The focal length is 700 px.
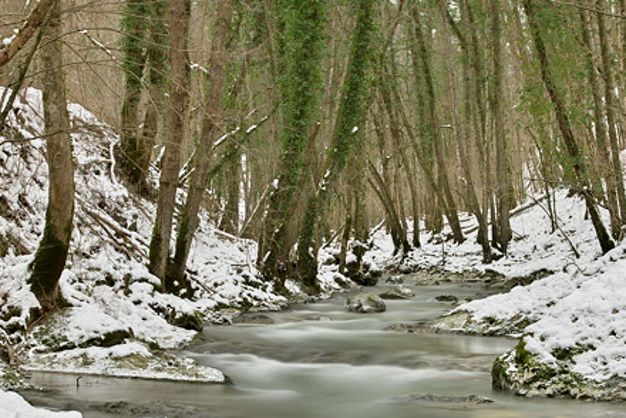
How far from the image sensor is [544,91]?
14.8 metres

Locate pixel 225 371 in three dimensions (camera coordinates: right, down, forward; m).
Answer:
(-1.12, 2.09, 8.96)

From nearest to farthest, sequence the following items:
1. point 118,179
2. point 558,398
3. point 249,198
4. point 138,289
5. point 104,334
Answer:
point 558,398 < point 104,334 < point 138,289 < point 118,179 < point 249,198

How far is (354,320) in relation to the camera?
43.7 feet

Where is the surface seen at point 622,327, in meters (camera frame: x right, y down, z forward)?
(3.38, 1.30, 7.49)

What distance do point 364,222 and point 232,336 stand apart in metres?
19.5

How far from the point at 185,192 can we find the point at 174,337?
7.89 meters

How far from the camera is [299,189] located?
1573cm

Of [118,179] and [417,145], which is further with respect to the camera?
[417,145]

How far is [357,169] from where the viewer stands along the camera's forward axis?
24385 millimetres

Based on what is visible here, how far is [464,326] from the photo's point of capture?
1153cm

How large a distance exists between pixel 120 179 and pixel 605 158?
9.99 m

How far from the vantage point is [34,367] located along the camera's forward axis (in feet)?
26.3

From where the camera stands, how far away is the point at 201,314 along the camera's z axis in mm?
12603

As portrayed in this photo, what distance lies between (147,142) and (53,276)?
6569 millimetres

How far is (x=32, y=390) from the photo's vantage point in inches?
279

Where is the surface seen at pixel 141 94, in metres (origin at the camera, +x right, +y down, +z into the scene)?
(-3.31, -2.21, 13.66)

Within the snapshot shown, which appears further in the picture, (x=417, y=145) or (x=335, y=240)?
(x=335, y=240)

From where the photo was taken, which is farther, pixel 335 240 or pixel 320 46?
pixel 335 240

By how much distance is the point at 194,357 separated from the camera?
959 centimetres

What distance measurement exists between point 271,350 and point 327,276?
407 inches

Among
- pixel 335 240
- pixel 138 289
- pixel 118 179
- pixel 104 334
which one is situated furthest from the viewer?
pixel 335 240

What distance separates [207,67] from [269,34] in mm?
1563
